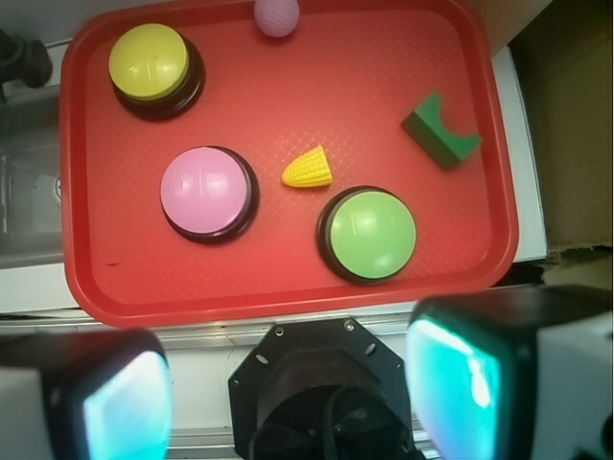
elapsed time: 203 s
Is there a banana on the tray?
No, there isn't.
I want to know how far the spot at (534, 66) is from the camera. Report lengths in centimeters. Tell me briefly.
29.0 cm, roughly.
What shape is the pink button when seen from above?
The pink button is round.
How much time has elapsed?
203 seconds
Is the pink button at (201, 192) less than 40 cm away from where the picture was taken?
yes
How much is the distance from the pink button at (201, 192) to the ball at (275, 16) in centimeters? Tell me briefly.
Around 17.4 cm.
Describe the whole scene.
A red tray with rounded corners holds three round push buttons in yellow, pink and green, along with a purple ball, a small yellow toy corn piece and a green block with a curved cutout. The black mount and glowing bluish fingers of a gripper are visible along the bottom of the photo.
